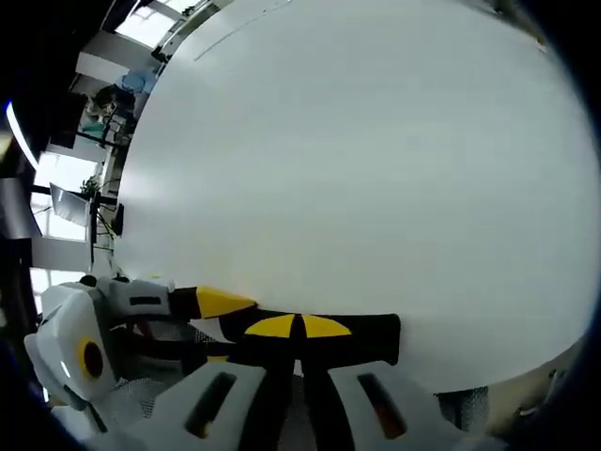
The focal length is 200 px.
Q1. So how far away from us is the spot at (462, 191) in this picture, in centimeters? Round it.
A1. 9 cm

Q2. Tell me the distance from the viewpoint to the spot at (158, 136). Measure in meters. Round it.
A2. 0.33 m

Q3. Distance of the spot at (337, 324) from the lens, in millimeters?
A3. 92 mm

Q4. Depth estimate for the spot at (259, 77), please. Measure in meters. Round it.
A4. 0.19 m

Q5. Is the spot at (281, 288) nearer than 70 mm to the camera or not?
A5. No

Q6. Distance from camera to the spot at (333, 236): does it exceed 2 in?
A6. Yes

